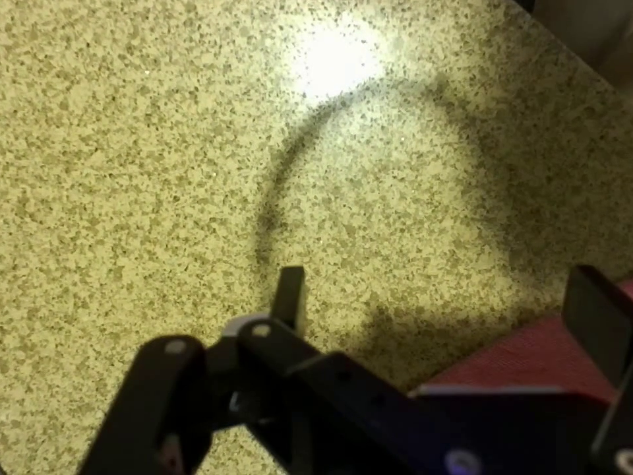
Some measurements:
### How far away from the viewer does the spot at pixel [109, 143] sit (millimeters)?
375 millimeters

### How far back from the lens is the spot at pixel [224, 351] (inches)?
5 inches

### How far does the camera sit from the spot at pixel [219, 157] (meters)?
0.36 meters

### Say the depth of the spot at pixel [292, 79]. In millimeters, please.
351 millimeters

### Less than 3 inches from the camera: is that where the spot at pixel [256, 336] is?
no

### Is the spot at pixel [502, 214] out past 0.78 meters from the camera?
no

